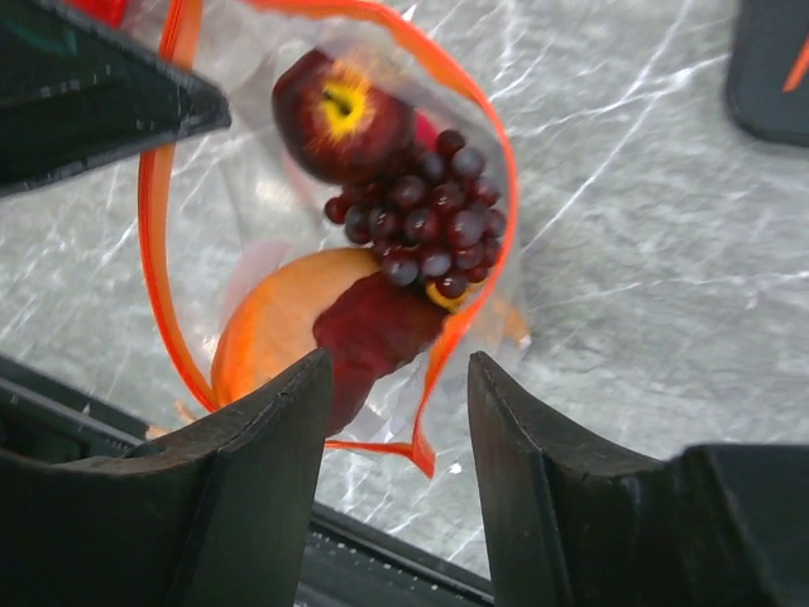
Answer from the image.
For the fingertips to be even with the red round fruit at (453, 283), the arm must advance 9.3 centimetres.
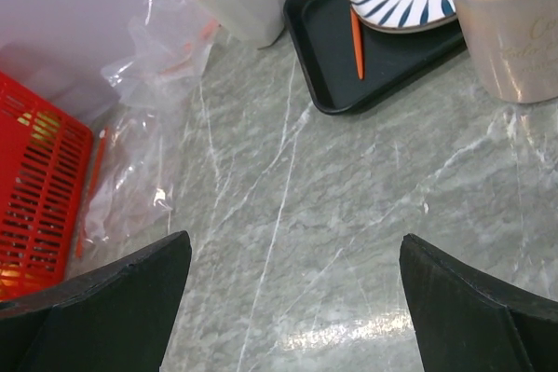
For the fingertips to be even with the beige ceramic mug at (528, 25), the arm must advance 13.4 centimetres.
